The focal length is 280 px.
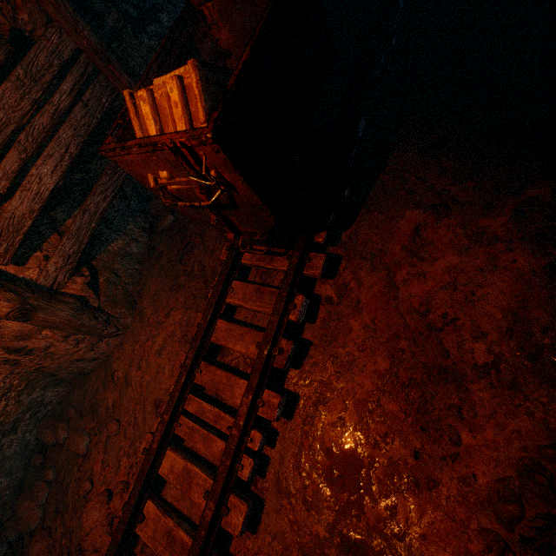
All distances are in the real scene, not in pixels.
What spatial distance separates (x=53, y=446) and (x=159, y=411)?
5.66 feet

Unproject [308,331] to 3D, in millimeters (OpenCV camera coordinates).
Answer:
(286, 495, 2578)

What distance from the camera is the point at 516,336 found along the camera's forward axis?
1.89 meters

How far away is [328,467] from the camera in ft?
6.59

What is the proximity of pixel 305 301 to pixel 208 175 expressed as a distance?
4.37ft

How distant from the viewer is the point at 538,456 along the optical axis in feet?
5.15

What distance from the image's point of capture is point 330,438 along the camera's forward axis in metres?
2.08

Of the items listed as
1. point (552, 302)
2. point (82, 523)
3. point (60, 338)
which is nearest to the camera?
point (552, 302)

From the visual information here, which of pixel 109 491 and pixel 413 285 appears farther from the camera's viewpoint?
pixel 109 491

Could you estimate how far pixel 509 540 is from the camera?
1433mm

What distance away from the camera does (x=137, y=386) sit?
309 centimetres

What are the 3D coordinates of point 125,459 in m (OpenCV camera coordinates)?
(-1.52, 1.80, 2.76)

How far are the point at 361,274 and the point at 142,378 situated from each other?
2.61m

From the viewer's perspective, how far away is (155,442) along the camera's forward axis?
2.37m

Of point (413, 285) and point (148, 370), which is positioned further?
point (148, 370)

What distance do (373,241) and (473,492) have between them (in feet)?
6.20

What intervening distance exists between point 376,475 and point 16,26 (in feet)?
16.5

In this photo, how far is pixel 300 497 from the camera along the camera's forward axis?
204 centimetres

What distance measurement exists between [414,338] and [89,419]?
145 inches

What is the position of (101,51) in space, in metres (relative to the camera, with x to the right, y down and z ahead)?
(-1.81, -2.32, 2.85)

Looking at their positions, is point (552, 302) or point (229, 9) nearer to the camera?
point (552, 302)

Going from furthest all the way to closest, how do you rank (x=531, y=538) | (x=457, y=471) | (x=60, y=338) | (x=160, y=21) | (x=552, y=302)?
(x=160, y=21)
(x=60, y=338)
(x=552, y=302)
(x=457, y=471)
(x=531, y=538)

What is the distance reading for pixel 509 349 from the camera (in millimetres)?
1870
